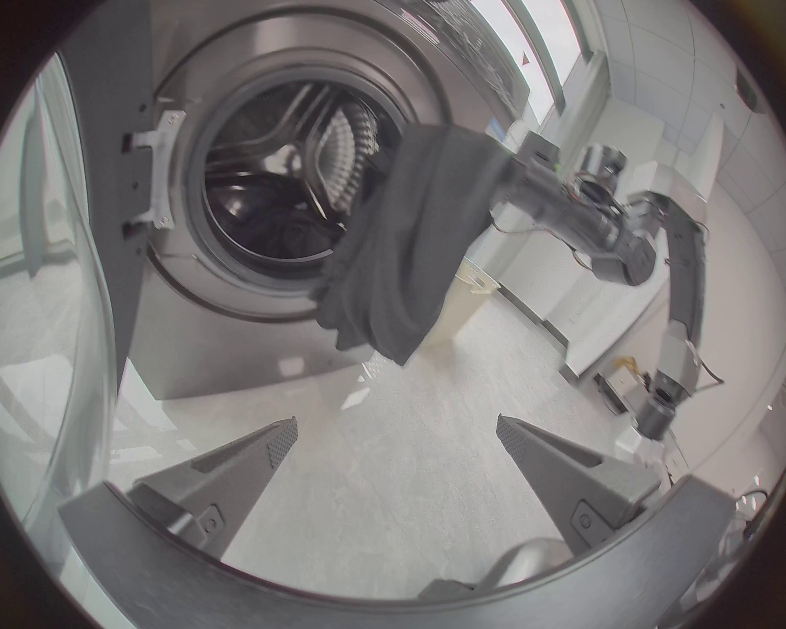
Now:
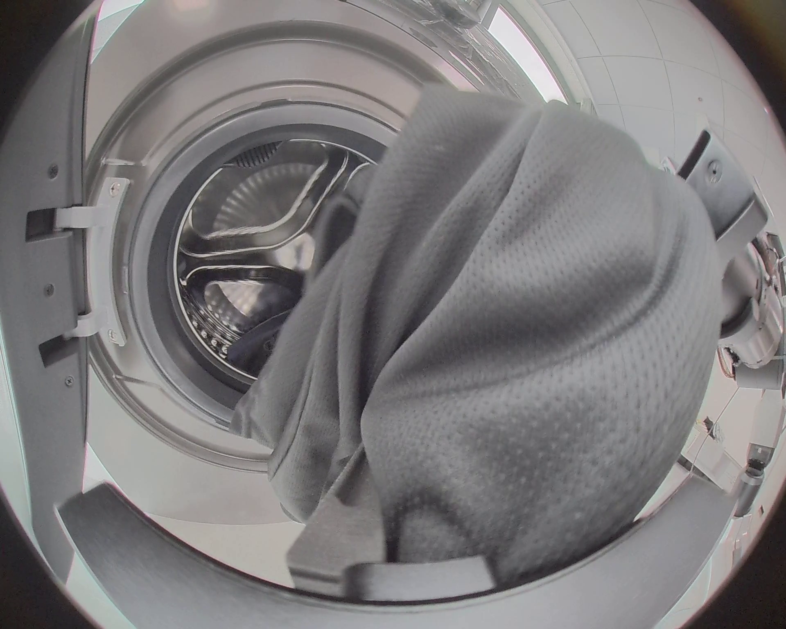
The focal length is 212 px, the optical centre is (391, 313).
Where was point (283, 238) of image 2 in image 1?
[270, 148]
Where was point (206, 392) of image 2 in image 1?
[231, 257]
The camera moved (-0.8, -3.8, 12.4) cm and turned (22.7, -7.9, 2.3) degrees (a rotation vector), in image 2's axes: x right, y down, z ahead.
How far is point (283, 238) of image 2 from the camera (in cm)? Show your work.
Same point in image 1: (270, 148)
Lens distortion: too large to triangulate
Depth by eye ~ 36.7 cm
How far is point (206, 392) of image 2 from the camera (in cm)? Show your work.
Same point in image 1: (231, 257)
Lens distortion: too large to triangulate
Depth by eye ~ 15.3 cm
